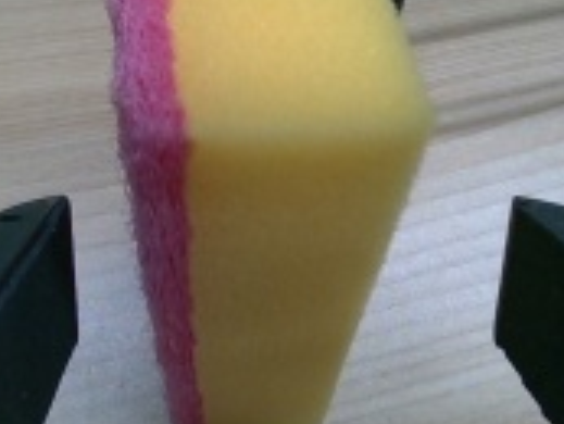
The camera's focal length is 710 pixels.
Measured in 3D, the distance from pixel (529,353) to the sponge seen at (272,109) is 5.7 centimetres.
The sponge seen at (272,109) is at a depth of 6.6 centimetres.
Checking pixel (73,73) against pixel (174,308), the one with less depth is pixel (174,308).
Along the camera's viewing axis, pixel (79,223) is 18.3 centimetres out.
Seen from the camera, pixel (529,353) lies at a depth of 10.0 centimetres.
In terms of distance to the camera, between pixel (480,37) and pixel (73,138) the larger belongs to pixel (480,37).
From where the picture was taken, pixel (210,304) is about 9.3 centimetres away.
